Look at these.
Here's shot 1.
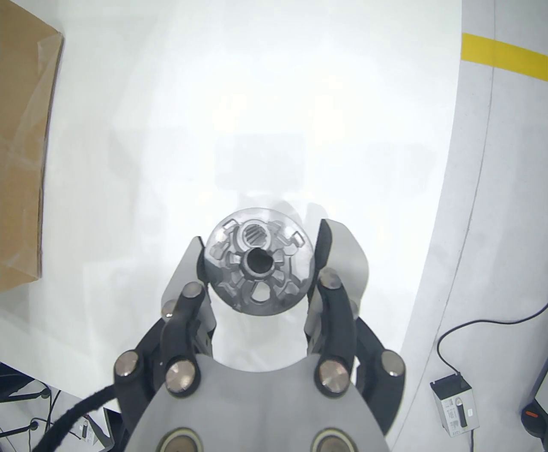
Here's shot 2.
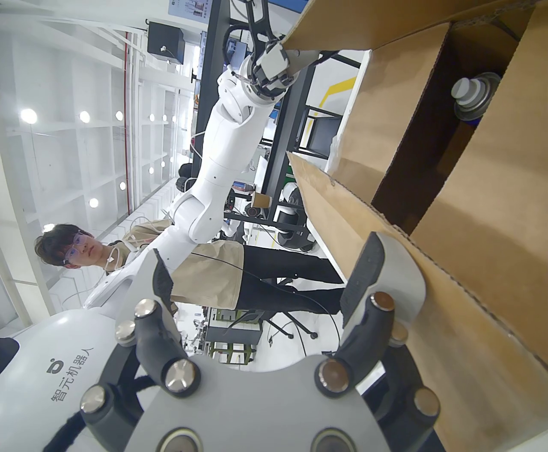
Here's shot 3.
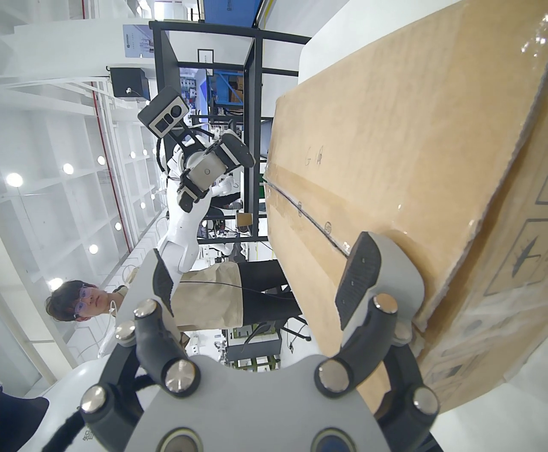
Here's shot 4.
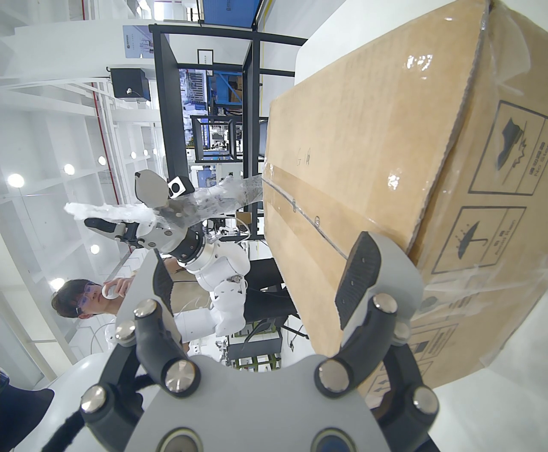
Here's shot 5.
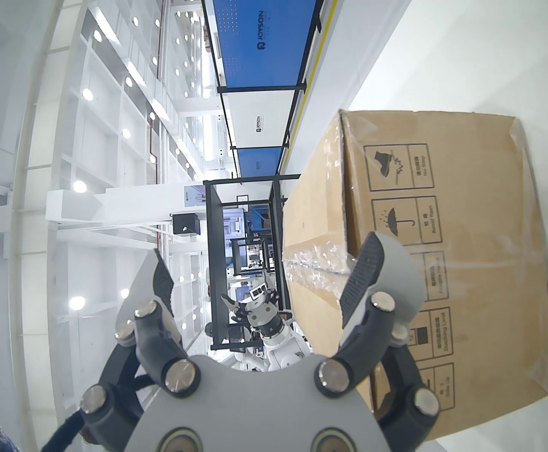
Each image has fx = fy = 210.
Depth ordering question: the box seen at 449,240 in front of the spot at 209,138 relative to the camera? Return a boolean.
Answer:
True
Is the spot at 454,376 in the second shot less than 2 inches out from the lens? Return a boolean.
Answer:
False
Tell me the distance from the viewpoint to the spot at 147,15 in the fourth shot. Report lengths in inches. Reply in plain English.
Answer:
Approximately 137.0 inches.
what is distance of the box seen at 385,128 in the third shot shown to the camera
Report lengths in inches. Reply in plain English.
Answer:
It's roughly 3.9 inches from the lens.
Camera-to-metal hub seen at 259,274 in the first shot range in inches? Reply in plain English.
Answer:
The camera is 3.8 inches from the metal hub seen at 259,274 in the first shot.
